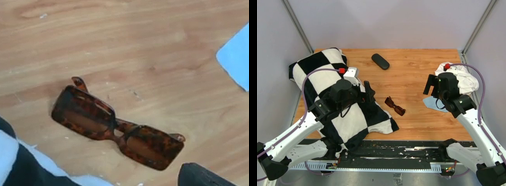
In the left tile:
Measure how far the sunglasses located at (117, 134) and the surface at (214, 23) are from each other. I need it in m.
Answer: approximately 0.228 meters
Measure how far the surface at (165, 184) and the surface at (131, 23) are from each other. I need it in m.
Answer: approximately 0.198 meters
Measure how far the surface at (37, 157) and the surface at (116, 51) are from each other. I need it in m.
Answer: approximately 0.188 meters
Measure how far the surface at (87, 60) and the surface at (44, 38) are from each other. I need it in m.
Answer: approximately 0.056 meters
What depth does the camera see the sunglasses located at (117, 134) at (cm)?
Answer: approximately 42.0 centimeters
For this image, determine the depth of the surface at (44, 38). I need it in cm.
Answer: approximately 43.6 centimeters
